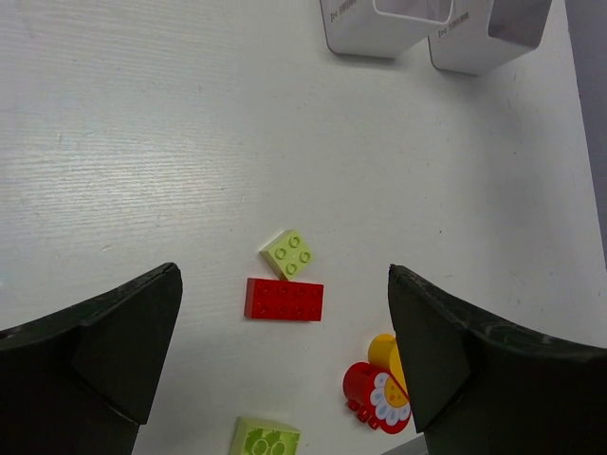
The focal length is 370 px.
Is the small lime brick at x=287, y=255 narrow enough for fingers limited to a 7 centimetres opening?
yes
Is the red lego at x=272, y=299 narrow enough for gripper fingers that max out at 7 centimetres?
yes
